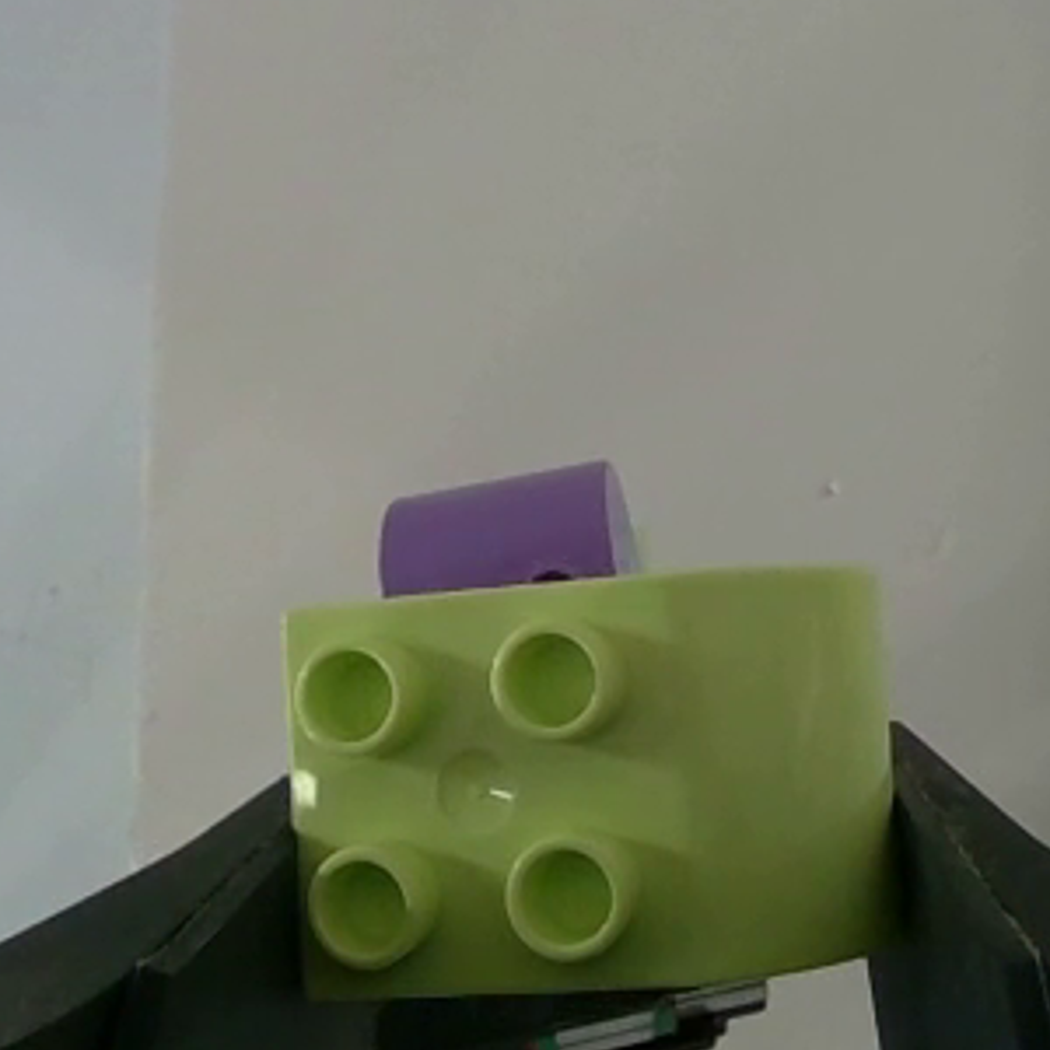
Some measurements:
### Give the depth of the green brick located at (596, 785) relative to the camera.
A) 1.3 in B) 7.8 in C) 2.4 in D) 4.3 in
D

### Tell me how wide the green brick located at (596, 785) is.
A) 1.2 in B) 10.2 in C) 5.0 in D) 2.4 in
A

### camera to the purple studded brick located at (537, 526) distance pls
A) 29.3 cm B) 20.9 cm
B

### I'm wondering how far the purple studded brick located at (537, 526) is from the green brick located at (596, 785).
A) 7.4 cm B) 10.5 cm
B

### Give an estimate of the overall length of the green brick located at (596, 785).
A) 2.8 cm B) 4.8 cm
B

